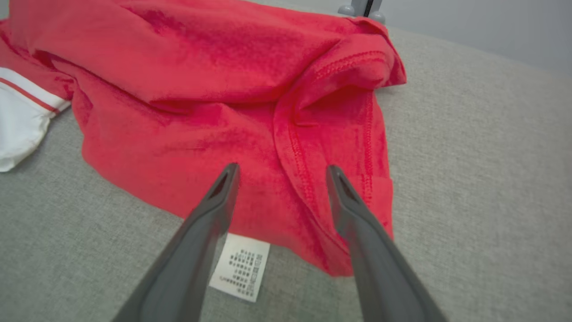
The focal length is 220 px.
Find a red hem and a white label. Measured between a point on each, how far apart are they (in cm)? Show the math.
Red hem: pixel (303, 170), depth ~ 13.5 cm
White label: pixel (241, 266), depth ~ 11.7 cm
Offset in the image plane ~ 6.2 cm
Depth offset = 13.5 - 11.7 = 1.8 cm
Straight-line distance = sqrt(offset in the image plane**2 + depth offset**2) = sqrt(6.2**2 + 1.8**2) = 6.5 cm
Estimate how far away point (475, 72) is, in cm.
21.4
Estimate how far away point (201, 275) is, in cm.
6.5
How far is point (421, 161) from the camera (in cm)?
15.0
